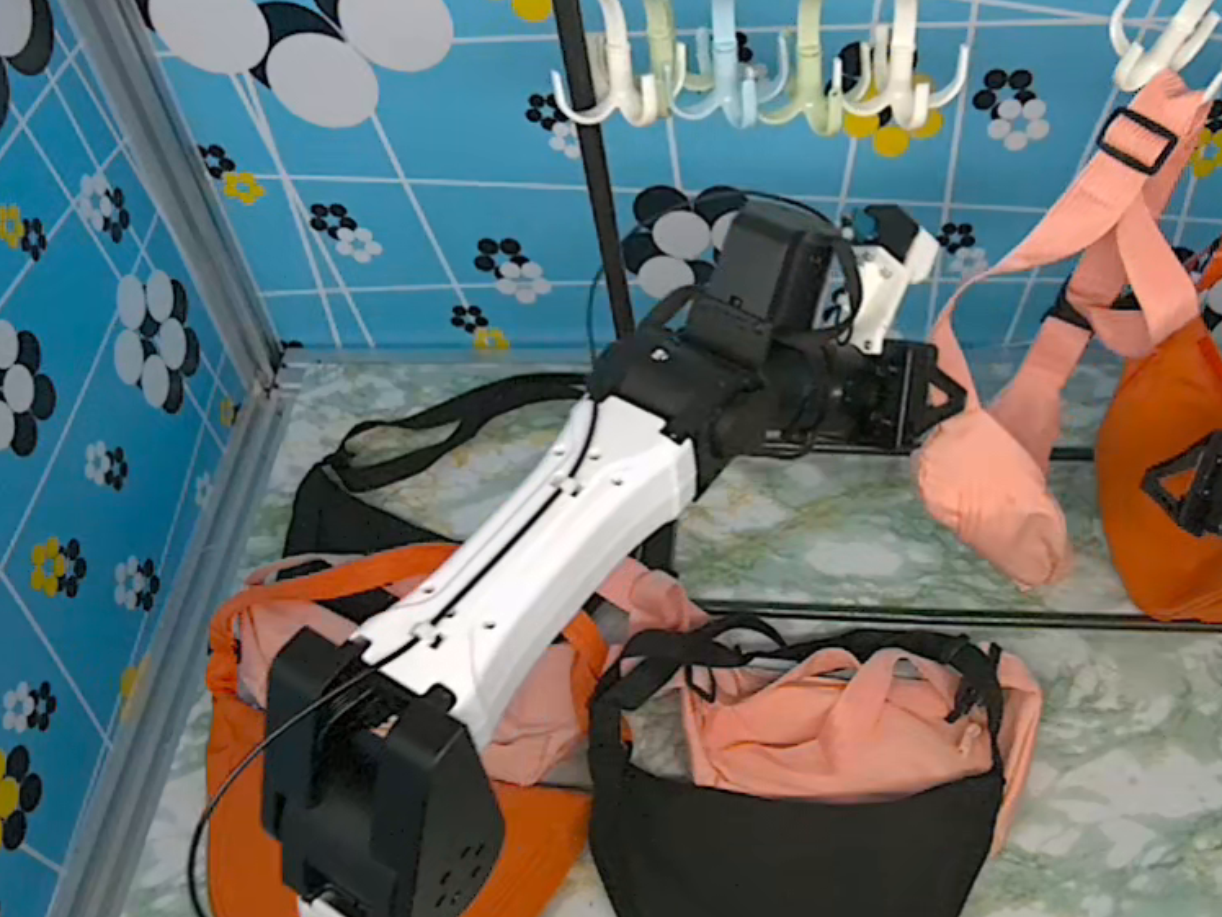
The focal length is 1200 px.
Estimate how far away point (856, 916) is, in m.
0.841
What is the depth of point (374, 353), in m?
1.275
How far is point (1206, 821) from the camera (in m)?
0.922
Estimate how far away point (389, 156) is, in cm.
109.1
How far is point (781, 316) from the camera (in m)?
0.656
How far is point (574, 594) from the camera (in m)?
0.557
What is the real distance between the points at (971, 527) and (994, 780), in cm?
19.1
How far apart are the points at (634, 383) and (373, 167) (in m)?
0.614
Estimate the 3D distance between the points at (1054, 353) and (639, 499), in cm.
50.4
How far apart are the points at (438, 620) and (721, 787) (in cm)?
42.6
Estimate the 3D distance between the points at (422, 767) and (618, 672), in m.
0.401
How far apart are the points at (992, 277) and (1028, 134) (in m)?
0.400
